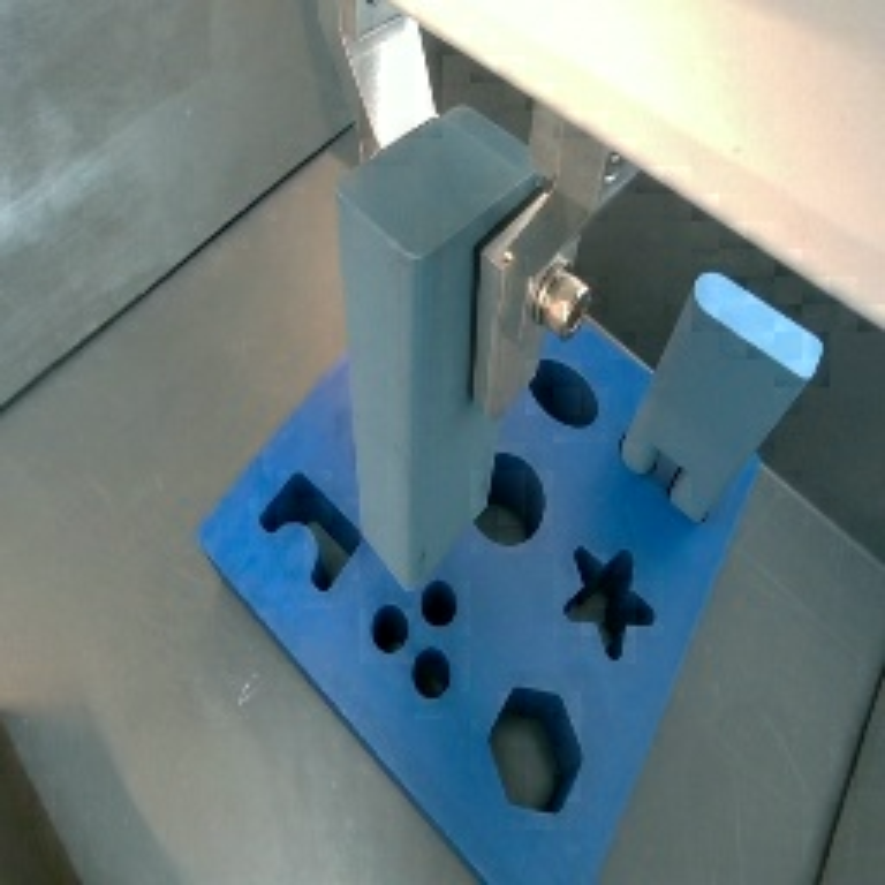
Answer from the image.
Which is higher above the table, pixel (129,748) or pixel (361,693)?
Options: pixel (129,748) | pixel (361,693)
pixel (361,693)
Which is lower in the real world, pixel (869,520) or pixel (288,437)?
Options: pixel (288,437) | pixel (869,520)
pixel (869,520)
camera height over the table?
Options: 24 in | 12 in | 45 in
12 in
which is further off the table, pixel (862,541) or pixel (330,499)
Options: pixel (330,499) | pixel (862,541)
pixel (330,499)
